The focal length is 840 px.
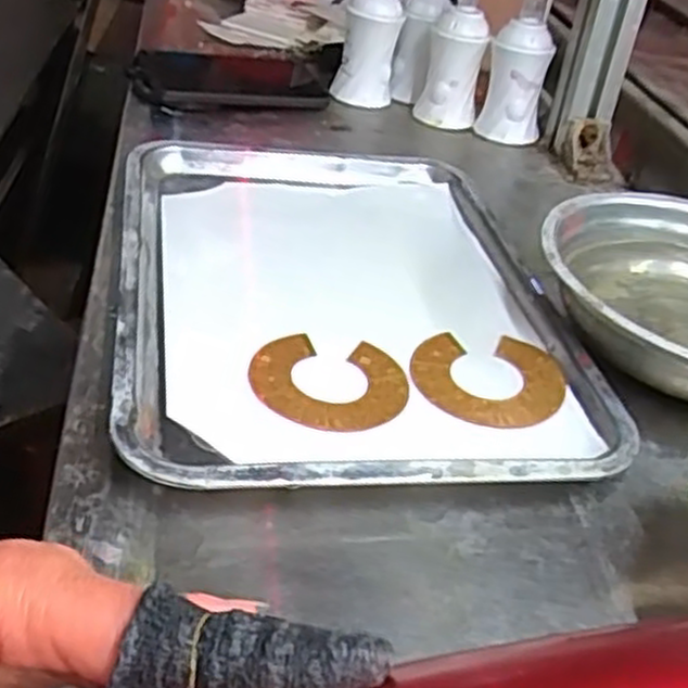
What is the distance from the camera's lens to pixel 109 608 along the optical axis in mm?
188

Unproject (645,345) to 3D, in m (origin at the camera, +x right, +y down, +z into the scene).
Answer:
(0.161, 0.001, 0.450)

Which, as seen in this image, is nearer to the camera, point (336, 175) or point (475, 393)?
point (475, 393)

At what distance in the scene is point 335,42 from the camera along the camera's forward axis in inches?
35.80

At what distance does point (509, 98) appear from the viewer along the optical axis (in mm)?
757

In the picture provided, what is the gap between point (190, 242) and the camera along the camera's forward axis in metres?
0.541

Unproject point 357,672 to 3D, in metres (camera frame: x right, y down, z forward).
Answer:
(0.003, 0.069, 0.179)

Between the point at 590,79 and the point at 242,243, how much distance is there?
36.5cm

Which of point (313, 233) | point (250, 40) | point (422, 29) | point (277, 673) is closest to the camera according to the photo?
point (277, 673)

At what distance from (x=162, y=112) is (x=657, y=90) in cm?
49.8

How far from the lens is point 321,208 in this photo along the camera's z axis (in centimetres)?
62.3

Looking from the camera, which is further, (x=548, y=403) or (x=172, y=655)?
(x=548, y=403)

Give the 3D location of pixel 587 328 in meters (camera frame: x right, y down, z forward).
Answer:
(0.139, -0.009, 0.481)

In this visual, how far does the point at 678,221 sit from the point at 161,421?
389 millimetres

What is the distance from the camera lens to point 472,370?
475 mm

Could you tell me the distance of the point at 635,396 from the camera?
1.574 feet

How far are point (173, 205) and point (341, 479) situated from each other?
287 mm

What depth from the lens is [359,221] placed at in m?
0.616

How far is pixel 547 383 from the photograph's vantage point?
470 millimetres

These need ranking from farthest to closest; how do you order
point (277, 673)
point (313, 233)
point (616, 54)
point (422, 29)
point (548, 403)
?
point (422, 29) → point (616, 54) → point (313, 233) → point (548, 403) → point (277, 673)

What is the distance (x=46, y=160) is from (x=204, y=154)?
3.418ft

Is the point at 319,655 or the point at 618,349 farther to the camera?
the point at 618,349

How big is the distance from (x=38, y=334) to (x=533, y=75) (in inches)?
18.82
